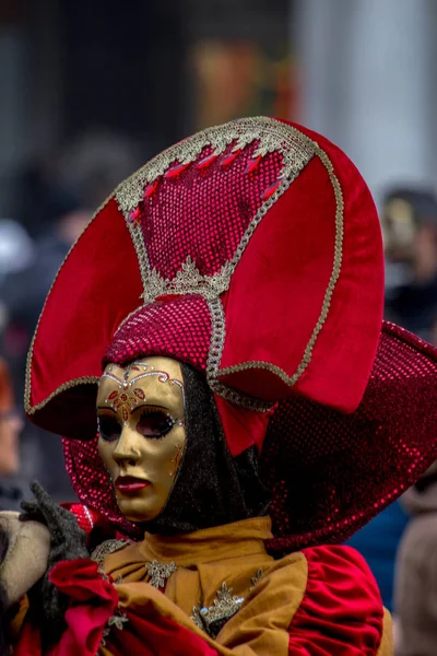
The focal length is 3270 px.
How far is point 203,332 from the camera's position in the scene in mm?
7006

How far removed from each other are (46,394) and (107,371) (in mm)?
462

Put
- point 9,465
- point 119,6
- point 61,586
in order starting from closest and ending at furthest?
point 61,586
point 9,465
point 119,6

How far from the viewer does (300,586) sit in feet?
22.6

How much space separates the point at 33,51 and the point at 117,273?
26.6 meters

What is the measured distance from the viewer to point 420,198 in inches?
573

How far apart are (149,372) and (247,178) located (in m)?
0.65

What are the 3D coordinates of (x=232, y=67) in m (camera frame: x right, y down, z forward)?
(0.14, -2.74, 34.31)

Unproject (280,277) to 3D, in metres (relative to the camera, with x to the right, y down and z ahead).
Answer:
(0.13, -0.11, 6.97)

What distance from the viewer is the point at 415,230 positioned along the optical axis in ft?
47.0

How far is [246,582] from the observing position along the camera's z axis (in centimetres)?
706

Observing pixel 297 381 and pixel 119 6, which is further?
pixel 119 6

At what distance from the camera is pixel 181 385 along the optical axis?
689cm

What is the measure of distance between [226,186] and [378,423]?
2.11ft

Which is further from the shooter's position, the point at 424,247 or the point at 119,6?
the point at 119,6

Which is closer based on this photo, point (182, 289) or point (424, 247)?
point (182, 289)

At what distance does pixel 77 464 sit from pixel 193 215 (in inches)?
31.3

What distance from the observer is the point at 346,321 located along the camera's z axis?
6857 millimetres

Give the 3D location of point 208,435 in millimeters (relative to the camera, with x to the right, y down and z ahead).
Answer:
(-22, 229, 6962)

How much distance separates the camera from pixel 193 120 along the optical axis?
33.9 metres

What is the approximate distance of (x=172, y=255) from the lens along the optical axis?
741 cm

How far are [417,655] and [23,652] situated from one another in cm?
295

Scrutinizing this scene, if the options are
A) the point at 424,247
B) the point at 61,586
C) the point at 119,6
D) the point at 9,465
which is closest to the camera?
the point at 61,586
